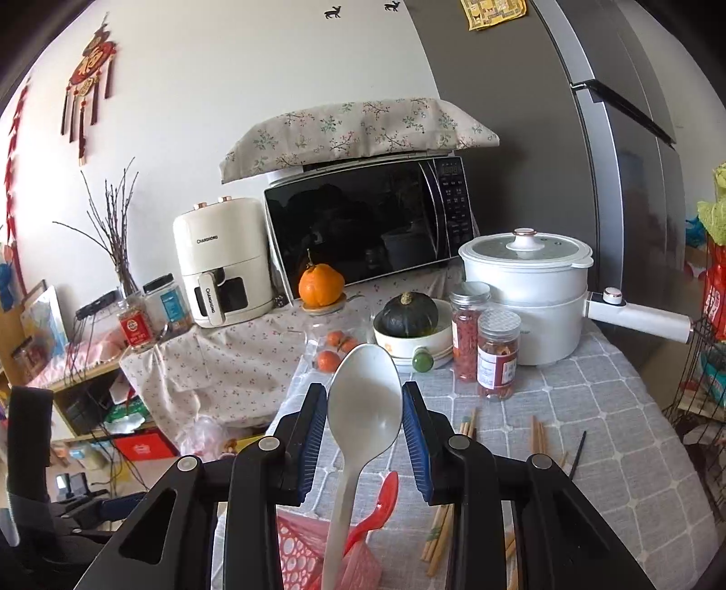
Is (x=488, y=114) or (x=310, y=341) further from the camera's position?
(x=488, y=114)

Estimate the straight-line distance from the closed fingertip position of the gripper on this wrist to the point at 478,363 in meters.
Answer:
0.268

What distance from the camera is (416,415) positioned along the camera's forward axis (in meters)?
0.100

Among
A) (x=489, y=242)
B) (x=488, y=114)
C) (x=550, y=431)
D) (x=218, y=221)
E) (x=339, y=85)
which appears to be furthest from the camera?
(x=339, y=85)

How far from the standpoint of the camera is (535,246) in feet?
1.214

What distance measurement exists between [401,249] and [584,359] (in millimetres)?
432

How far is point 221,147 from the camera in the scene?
0.662m

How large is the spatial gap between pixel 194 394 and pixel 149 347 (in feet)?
0.567

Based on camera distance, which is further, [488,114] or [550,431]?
[488,114]

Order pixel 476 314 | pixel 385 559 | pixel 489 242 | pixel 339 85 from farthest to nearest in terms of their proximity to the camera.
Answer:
pixel 339 85 → pixel 489 242 → pixel 476 314 → pixel 385 559

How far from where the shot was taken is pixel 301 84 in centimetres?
64.3

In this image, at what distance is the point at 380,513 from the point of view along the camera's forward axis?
5.40 inches

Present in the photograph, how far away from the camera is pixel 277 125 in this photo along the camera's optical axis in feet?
1.379

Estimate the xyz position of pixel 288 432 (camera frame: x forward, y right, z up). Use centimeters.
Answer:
(9.1, -2.7, -4.0)

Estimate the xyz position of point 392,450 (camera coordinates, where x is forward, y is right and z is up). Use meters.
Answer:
(0.319, 0.034, -0.162)

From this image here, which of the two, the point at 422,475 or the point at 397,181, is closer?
the point at 422,475

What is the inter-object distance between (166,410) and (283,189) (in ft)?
2.129

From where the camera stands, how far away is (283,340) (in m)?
0.633

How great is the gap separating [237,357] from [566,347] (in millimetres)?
671

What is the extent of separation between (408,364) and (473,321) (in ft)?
0.410

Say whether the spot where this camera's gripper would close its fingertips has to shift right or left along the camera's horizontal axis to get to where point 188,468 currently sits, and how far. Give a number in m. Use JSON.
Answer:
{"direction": "left", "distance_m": 0.053}

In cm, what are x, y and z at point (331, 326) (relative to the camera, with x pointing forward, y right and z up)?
(49.1, -6.0, -1.2)

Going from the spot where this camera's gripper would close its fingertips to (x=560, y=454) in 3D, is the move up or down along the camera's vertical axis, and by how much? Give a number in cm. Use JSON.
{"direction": "down", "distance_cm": 12.0}

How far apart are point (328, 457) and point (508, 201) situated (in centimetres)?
74.5

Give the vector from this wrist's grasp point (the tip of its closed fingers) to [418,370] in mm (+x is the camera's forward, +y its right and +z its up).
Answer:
(253, 73, -35)

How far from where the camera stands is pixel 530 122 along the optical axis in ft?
1.482

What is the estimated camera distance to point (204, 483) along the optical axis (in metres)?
0.062
